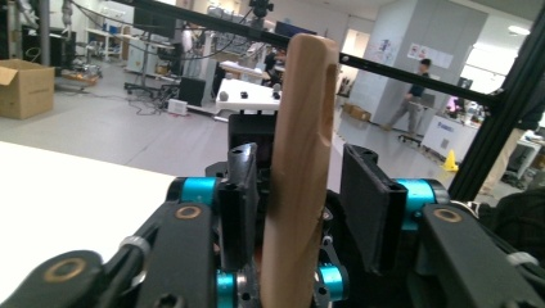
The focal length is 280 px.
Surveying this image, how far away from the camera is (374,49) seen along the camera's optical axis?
498.7cm

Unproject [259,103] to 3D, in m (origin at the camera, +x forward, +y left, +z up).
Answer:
(0.167, 0.008, 0.030)

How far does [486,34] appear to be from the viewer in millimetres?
4436

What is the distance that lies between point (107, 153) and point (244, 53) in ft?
7.366

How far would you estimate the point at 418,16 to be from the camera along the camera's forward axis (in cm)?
440.4

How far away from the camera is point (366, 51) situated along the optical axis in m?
5.033

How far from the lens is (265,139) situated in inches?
6.78

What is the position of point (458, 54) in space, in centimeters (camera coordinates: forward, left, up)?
(455.0, -305.1, 163.4)

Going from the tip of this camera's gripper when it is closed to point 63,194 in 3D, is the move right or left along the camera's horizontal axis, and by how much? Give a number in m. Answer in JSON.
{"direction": "left", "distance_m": 0.349}

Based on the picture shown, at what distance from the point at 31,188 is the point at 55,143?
5.586 feet

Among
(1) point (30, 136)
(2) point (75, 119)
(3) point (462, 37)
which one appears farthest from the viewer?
(3) point (462, 37)

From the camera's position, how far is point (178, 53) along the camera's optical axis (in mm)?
3561

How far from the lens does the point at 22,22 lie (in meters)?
2.680

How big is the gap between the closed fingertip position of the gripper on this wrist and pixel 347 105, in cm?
512.9

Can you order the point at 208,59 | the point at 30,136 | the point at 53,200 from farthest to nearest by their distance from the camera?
the point at 208,59 > the point at 30,136 > the point at 53,200

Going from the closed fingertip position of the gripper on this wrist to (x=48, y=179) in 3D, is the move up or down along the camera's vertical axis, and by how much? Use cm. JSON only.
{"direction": "down", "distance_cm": 3.7}

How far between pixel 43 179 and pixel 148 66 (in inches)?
146.16

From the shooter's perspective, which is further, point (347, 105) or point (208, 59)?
point (347, 105)

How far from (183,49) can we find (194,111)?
2.679ft

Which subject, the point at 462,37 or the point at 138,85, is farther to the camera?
the point at 462,37

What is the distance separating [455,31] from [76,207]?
5.564 metres

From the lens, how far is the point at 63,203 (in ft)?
1.412

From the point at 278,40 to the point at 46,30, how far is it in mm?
2942

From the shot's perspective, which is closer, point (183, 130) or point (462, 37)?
point (183, 130)

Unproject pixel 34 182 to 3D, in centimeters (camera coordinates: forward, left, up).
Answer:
(45.8, 39.6, -4.8)

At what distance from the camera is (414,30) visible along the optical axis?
14.654ft

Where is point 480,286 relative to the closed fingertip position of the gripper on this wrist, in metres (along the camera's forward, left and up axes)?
(-0.065, -0.027, -0.016)
